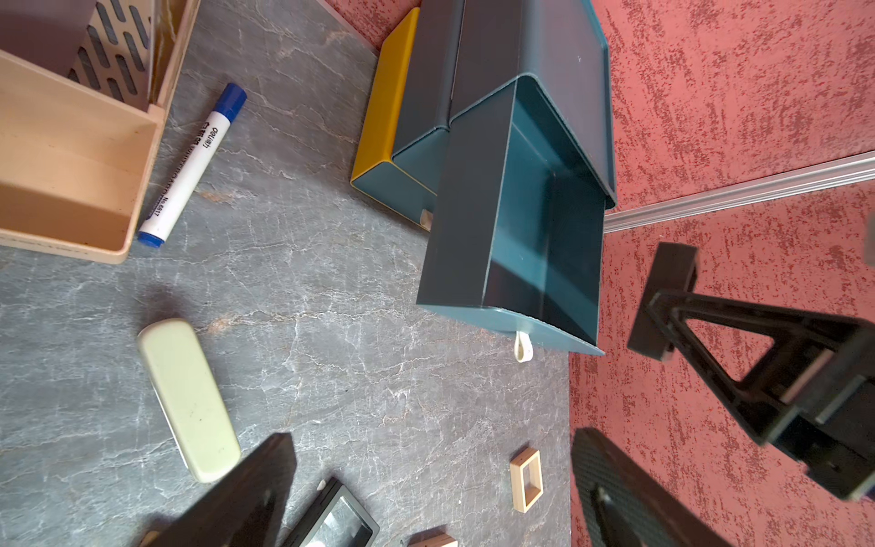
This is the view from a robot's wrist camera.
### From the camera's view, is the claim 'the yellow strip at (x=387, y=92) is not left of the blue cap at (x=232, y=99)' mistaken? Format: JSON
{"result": "no"}

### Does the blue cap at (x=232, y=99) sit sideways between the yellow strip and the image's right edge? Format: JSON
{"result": "no"}

